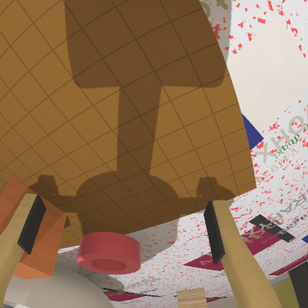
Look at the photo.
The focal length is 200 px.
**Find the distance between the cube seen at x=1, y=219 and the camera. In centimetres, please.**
8.3 centimetres

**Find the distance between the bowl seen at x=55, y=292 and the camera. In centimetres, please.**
14.5 centimetres

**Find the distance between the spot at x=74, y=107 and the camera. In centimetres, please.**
8.0 centimetres

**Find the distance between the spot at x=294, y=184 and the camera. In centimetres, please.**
12.6 centimetres

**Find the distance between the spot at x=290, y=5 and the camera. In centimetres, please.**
5.4 centimetres

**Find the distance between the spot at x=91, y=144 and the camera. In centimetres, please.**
9.3 centimetres

